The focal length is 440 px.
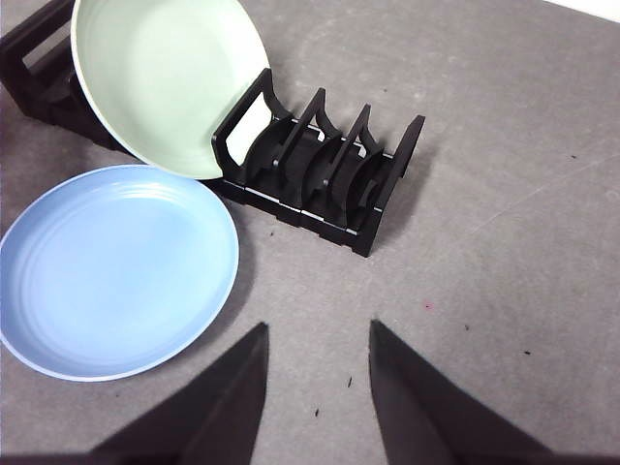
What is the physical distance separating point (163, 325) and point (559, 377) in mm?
333

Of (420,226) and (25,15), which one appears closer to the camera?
(420,226)

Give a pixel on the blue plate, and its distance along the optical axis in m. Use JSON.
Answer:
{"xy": [111, 266], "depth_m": 0.385}

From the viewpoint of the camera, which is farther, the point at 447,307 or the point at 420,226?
the point at 420,226

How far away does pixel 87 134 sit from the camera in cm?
45.4

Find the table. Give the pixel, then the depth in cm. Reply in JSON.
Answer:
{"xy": [504, 243], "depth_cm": 42.9}

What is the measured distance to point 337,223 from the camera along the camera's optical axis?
400 millimetres

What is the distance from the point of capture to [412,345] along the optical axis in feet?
1.22

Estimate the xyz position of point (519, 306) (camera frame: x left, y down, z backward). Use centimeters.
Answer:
(-18.2, 6.8, -39.7)

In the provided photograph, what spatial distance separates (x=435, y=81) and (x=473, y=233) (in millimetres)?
216

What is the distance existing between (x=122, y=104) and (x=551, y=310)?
41.8 cm

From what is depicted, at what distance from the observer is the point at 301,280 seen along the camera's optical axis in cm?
39.6

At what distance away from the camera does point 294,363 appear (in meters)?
0.36

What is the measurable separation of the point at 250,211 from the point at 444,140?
0.23 m

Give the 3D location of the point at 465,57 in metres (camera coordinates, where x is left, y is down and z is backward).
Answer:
(-0.190, -0.224, -0.566)

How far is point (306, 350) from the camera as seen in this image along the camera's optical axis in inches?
14.36

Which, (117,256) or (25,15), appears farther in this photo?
(25,15)

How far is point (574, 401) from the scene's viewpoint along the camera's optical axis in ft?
1.17

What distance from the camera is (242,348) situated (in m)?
0.10
